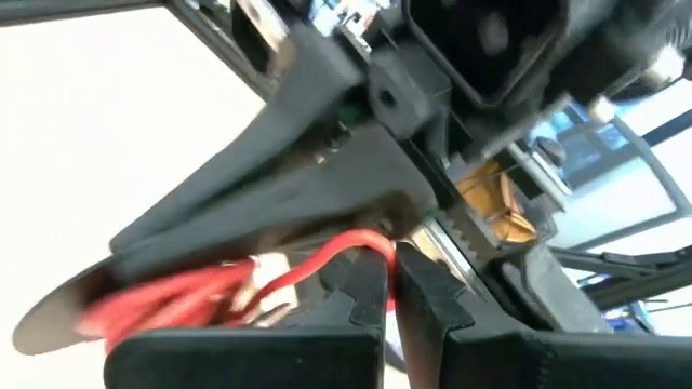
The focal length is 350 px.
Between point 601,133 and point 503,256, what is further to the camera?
point 601,133

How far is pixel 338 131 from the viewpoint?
11.3 cm

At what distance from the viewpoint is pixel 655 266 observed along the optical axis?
44.7 cm

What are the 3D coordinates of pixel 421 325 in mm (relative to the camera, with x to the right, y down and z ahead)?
(14, 26, 70)

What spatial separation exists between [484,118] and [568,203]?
2.823ft

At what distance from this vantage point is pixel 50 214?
10.39 inches

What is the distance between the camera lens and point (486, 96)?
0.101 meters

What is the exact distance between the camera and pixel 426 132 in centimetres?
10.5

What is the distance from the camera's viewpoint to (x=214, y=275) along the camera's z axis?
9.2 centimetres

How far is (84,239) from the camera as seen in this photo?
0.270 m

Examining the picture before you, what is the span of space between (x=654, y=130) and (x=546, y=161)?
9.438 ft

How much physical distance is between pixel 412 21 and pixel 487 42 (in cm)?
2.4

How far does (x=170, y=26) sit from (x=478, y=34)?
0.491m

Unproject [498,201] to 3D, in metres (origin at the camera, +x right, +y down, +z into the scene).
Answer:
(0.524, 0.012, 1.222)

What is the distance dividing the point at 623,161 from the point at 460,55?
1.328 metres

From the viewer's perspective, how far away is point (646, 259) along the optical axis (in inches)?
17.83

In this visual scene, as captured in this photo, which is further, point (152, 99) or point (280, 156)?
point (152, 99)

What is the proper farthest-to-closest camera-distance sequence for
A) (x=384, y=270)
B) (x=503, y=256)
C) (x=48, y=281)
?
1. (x=48, y=281)
2. (x=503, y=256)
3. (x=384, y=270)

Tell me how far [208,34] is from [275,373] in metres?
0.540

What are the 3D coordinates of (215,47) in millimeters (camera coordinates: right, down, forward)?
(-186, -210, 484)

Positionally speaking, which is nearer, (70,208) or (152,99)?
(70,208)

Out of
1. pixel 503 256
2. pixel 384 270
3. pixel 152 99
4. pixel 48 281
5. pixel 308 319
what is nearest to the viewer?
pixel 308 319

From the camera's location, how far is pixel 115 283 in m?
0.085
